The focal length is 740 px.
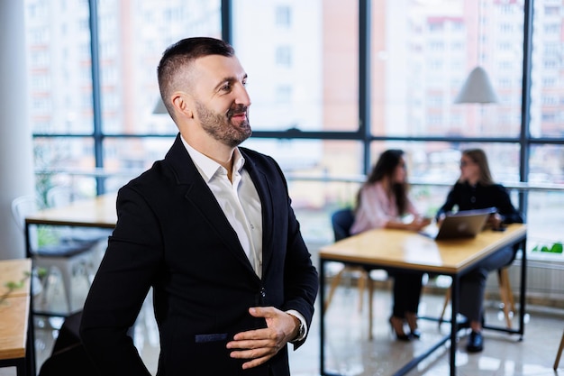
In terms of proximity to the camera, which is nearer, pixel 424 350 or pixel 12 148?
pixel 424 350

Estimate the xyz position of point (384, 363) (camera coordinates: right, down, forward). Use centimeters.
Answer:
(58, 100, 418)

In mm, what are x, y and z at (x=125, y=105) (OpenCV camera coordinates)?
(-1473, -772, 6957)

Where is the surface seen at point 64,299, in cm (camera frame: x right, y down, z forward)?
(-162, 83, 552)

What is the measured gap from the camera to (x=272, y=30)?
20.6 feet

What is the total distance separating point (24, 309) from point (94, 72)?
4.53m

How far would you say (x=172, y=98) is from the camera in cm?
163

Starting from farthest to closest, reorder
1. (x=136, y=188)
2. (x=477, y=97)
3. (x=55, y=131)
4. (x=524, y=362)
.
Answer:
(x=55, y=131) > (x=477, y=97) > (x=524, y=362) > (x=136, y=188)

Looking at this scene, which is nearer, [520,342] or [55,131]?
[520,342]

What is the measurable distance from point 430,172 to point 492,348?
166 cm

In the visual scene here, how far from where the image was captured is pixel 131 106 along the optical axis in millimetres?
6941

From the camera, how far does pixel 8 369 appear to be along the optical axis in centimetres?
396

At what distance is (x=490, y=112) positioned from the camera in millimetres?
5457

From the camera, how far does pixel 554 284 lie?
5.23m

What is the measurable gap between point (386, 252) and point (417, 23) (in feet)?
7.98

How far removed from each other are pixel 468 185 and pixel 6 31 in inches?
138

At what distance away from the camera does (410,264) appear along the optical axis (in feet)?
11.9

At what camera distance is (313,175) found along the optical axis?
20.0ft

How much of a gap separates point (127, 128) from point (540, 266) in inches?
153

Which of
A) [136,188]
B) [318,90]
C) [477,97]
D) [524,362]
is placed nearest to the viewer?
[136,188]

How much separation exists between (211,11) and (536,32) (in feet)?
9.07

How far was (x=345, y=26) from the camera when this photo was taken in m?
5.91

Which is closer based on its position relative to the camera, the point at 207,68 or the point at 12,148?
the point at 207,68
